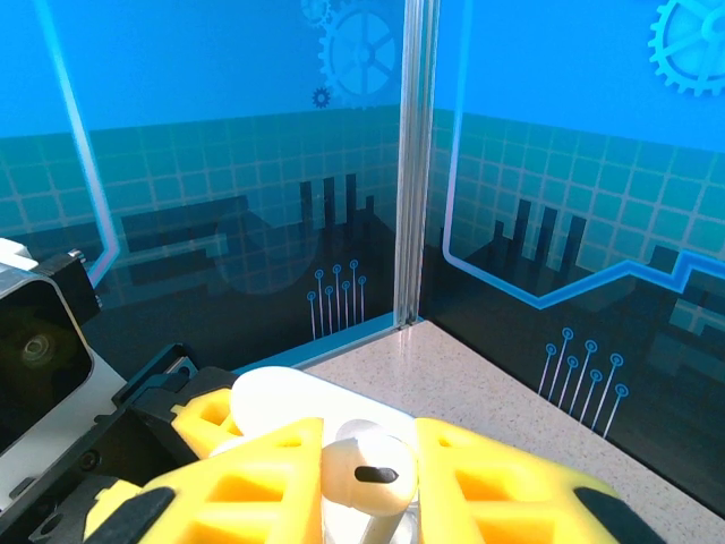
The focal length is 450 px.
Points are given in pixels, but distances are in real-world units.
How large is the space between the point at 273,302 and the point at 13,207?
0.381 m

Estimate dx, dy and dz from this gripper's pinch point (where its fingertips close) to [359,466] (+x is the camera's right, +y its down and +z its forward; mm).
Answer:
(-2, 2, -9)

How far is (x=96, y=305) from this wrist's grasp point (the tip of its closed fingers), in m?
0.114

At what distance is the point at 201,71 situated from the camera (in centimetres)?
57.0

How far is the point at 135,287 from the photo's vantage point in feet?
2.051

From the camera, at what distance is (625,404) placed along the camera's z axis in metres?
0.592

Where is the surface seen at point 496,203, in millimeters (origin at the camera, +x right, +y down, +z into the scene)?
(208, -115, 696)

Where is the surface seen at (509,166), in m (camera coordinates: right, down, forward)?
(0.217, -0.165, 0.662)

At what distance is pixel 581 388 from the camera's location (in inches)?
25.36

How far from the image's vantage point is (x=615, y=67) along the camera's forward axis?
19.95 inches

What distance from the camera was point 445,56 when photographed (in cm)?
70.8

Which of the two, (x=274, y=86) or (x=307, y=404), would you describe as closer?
(x=307, y=404)

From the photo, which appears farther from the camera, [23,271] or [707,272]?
[707,272]

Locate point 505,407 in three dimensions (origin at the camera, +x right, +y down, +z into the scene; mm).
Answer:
(219, 202, 683)

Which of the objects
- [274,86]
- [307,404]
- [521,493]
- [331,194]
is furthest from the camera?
[331,194]

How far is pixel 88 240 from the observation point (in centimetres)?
57.0

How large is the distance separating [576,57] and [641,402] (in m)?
0.448

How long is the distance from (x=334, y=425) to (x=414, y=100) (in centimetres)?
73.0

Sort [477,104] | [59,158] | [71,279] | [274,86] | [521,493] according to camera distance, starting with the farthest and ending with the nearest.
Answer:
1. [477,104]
2. [274,86]
3. [59,158]
4. [71,279]
5. [521,493]

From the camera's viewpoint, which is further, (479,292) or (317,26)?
(479,292)

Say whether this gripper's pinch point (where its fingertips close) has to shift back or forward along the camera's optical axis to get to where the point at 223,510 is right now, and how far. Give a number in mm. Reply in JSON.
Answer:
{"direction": "back", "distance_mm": 35}

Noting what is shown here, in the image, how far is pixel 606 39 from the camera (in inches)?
19.97

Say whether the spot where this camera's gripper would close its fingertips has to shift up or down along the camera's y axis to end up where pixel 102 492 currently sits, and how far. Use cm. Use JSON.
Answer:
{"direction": "down", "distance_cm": 2.6}

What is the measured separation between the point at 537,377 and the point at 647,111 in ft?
1.347

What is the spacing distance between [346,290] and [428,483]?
2.585 feet

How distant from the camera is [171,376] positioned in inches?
6.44

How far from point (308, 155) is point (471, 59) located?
0.288m
